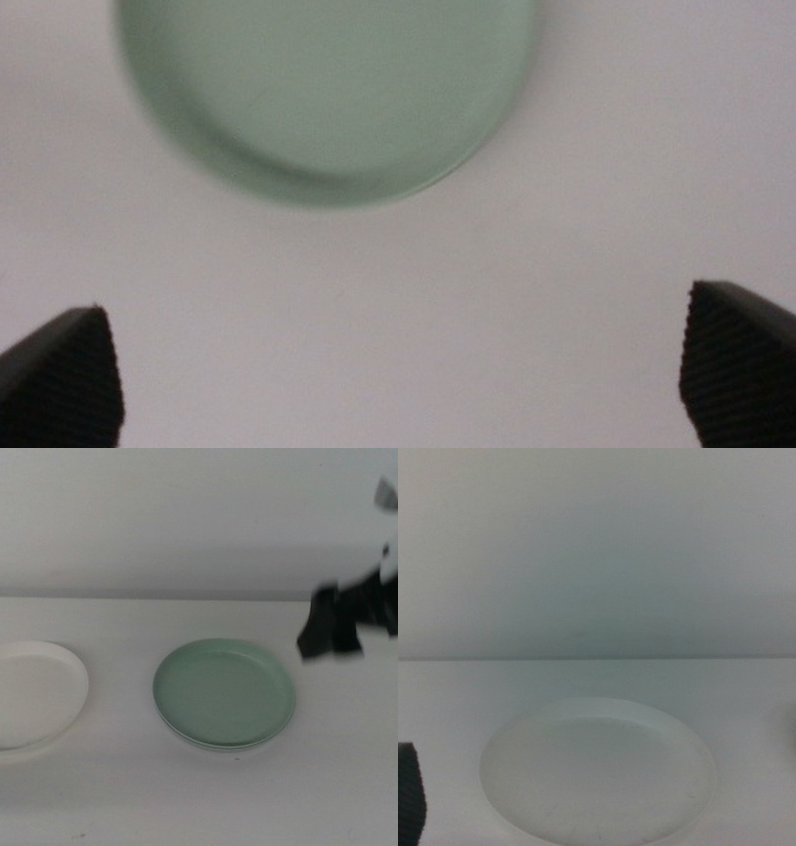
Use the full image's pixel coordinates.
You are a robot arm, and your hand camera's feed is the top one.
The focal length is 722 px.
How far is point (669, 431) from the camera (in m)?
0.288
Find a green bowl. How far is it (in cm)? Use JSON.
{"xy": [324, 35], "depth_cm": 32.4}
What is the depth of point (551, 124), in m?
0.309
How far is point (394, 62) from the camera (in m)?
0.319
